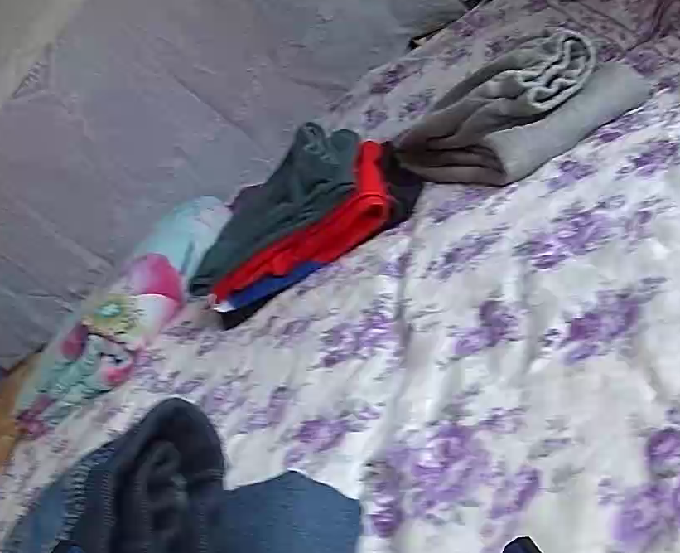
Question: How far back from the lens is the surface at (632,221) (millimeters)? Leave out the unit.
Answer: 258

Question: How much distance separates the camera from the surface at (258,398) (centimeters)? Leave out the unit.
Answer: 36.6

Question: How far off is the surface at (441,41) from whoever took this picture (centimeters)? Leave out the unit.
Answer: 72.3

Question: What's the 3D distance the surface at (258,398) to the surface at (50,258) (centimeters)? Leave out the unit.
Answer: 98.7

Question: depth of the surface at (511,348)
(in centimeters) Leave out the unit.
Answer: 24.2

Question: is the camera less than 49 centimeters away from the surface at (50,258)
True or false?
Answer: False.

